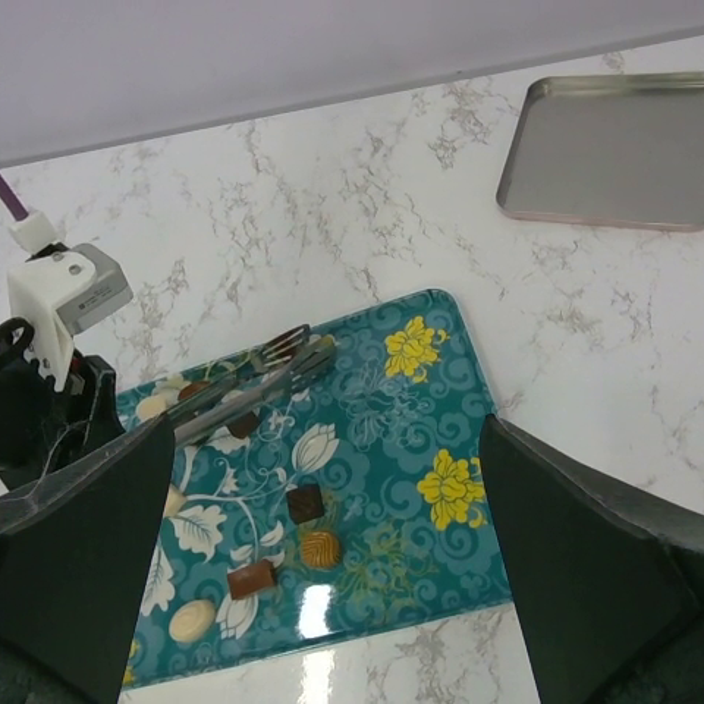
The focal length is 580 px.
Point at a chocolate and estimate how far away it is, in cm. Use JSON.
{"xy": [255, 578], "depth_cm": 43.7}
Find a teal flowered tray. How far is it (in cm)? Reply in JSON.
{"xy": [383, 433], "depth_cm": 47.7}
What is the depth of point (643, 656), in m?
0.072
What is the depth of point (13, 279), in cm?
29.9
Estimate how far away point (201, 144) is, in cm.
75.4
